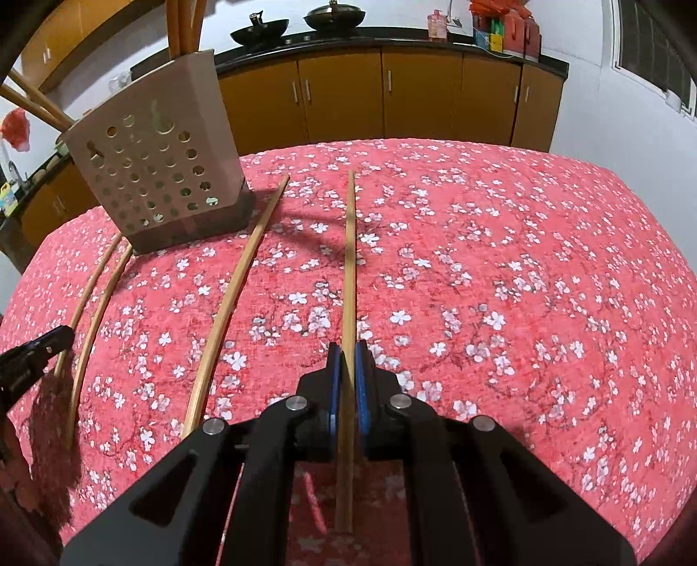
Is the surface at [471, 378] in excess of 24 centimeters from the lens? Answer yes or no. No.
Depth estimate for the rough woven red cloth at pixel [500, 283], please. 15.4 centimeters.
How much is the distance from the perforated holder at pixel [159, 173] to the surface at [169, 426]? 17.1 centimeters.
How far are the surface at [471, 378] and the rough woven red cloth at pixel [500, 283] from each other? 6.9 centimeters.
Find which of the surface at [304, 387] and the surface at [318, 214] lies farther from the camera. The surface at [318, 214].
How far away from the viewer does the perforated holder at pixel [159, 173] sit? 15.1 centimeters.
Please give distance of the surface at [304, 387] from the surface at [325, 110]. 134.5 centimeters.
